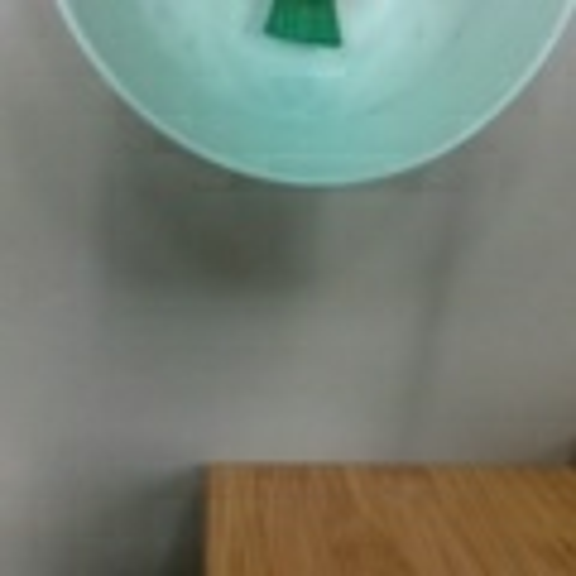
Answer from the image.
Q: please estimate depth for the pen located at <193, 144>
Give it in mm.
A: Not in view
Q: Work out how far the wooden board located at <386, 520> is from the camera's viewpoint. Give it in mm.
A: 229 mm
